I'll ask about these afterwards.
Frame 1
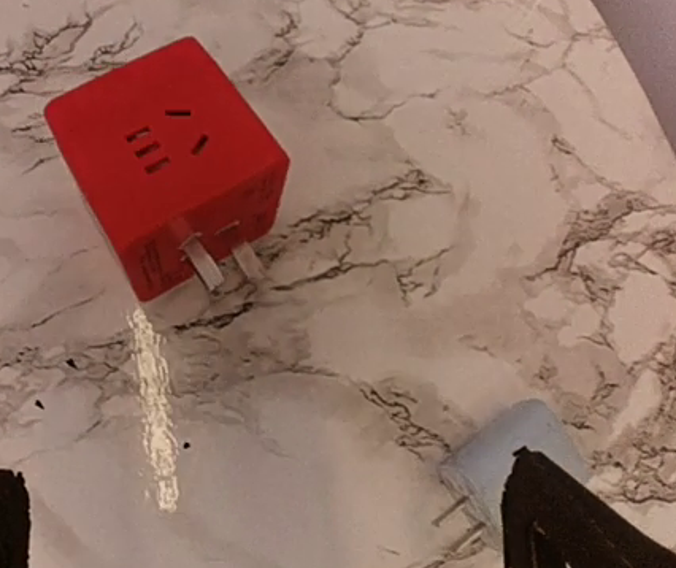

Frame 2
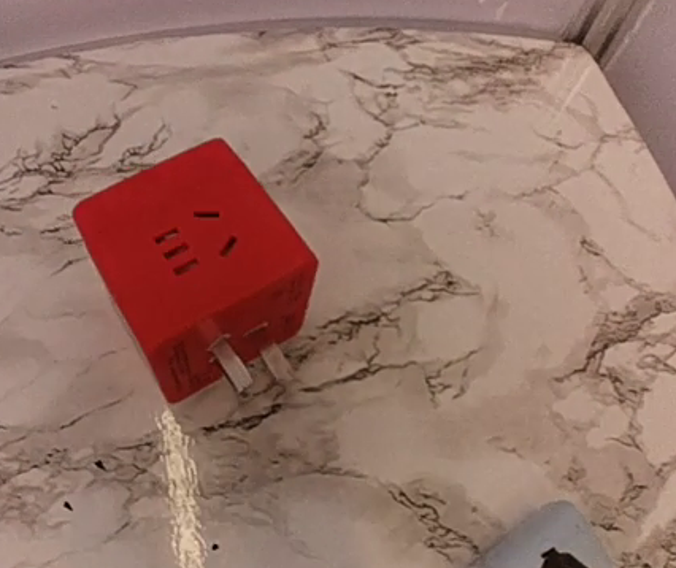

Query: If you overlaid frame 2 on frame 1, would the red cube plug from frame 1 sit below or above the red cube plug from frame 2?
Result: Above
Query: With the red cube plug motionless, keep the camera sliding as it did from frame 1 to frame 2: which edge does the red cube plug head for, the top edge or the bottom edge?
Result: The bottom edge
